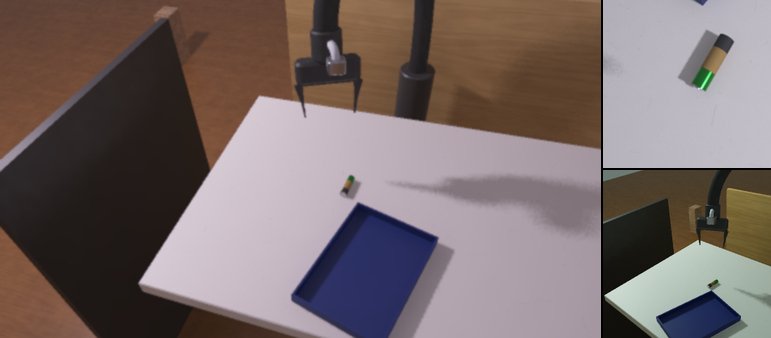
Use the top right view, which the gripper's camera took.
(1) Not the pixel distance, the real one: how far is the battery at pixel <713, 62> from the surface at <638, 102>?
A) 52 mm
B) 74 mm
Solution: B)
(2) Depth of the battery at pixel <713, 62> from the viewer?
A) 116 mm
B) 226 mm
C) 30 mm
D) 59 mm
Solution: B)
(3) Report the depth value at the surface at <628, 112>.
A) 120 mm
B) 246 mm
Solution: B)
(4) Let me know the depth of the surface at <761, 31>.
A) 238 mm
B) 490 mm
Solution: A)
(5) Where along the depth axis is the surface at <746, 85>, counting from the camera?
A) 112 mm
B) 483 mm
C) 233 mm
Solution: C)
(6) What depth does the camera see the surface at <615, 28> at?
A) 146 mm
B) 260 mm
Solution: B)
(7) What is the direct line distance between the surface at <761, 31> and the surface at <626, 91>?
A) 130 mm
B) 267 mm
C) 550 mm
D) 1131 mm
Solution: A)
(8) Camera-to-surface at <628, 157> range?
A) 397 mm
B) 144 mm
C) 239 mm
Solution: C)
